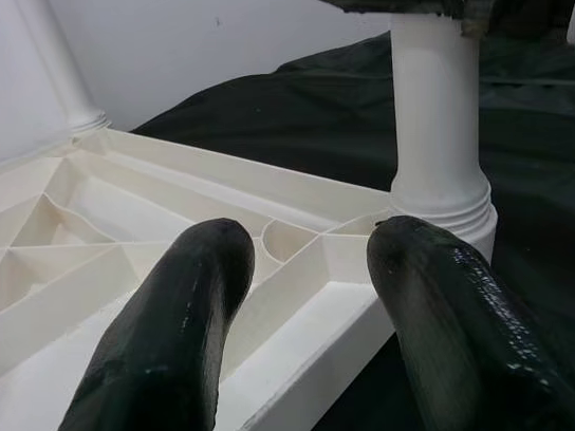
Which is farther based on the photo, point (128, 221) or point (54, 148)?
point (54, 148)

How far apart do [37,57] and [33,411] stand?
0.466 meters

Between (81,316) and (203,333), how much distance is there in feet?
0.790

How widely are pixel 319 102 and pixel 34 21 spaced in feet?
1.170

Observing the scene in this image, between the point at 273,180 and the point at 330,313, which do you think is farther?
the point at 273,180

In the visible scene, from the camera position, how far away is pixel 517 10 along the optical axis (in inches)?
5.93

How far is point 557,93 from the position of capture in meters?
0.447

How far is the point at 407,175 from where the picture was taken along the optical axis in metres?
0.217

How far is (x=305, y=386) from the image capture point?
17.7 centimetres

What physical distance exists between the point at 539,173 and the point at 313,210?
0.168 m

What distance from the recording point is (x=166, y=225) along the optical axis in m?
0.349

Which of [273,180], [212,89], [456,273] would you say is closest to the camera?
[456,273]

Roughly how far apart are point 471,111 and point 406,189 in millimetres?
48

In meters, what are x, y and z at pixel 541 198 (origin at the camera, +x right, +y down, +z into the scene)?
(0.171, -0.012, 0.291)

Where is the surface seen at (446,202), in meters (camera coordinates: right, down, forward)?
(0.079, -0.007, 0.216)

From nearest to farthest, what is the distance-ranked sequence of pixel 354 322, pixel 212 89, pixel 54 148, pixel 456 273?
pixel 456 273
pixel 354 322
pixel 54 148
pixel 212 89

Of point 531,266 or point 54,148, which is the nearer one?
point 531,266

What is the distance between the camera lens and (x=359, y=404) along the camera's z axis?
188 mm

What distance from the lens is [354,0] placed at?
0.573ft

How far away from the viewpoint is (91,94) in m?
0.593

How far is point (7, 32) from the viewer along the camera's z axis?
499 mm

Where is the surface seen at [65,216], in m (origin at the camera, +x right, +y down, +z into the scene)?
(-0.197, 0.000, 0.371)

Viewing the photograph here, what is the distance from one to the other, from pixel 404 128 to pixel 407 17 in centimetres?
5.1
